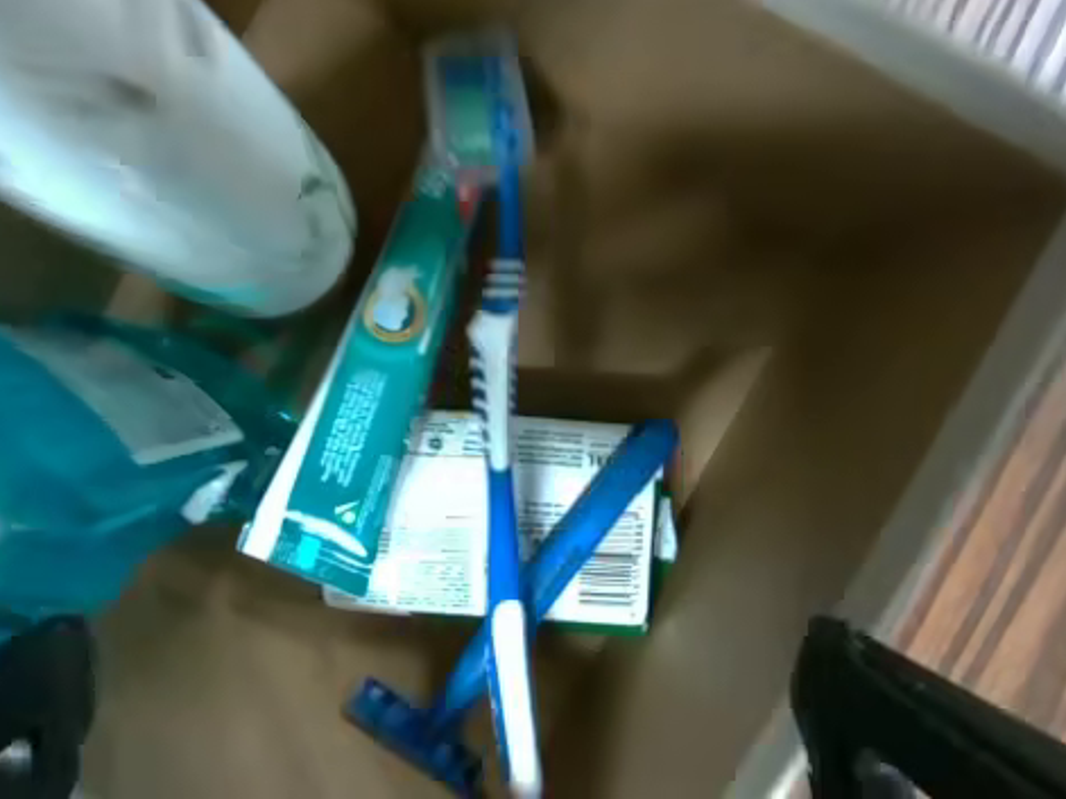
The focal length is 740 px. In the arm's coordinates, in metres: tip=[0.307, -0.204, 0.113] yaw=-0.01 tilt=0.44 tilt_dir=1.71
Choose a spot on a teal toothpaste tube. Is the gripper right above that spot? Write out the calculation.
Teal toothpaste tube: pixel (379, 381)
Spot straight below the gripper: (468, 517)
Offset right in the image ≈ -0.021 m
Offset up in the image ≈ 0.035 m
Image right, in the arm's axes = (cos(yaw), sin(yaw)) = (cos(-0.01), sin(-0.01)) = (1.000, -0.010)
Image up, in the arm's axes = (-sin(yaw), cos(yaw)) = (0.010, 1.000)
Move = offset right × image right + offset up × image up = -0.021 × (1.000, -0.010) + 0.035 × (0.010, 1.000) = (-0.021, 0.035) m
Goal = tip + move = (0.307, -0.204) + (-0.021, 0.035) = (0.286, -0.169) m
Distance to move = √((-0.021)² + 0.035²) = 0.041 m
Lined up (within 0.02 m)? 0.041 ≥ 0.02, so no
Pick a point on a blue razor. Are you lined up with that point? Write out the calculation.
Blue razor: pixel (594, 539)
Spot straight below the gripper: (468, 517)
Offset right in the image ≈ 0.032 m
Offset up in the image ≈ -0.005 m
Image right, in the arm's axes = (cos(yaw), sin(yaw)) = (cos(-0.01), sin(-0.01)) = (1.000, -0.010)
Image up, in the arm's axes = (-sin(yaw), cos(yaw)) = (0.010, 1.000)
Move = offset right × image right + offset up × image up = 0.032 × (1.000, -0.010) + (-0.005) × (0.010, 1.000) = (0.032, -0.005) m
Goal = tip + move = (0.307, -0.204) + (0.032, -0.005) = (0.339, -0.209) m
Distance to move = √(0.032² + (-0.005)²) = 0.032 m
Lined up (within 0.02 m)? 0.032 ≥ 0.02, so no
